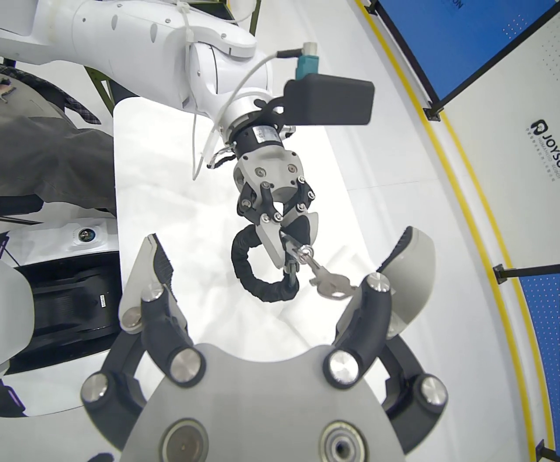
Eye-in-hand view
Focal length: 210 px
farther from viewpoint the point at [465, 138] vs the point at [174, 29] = the point at [465, 138]
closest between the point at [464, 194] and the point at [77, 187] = the point at [77, 187]
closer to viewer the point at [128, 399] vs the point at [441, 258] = the point at [128, 399]
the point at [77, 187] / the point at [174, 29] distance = 503 mm
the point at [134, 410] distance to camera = 61 mm
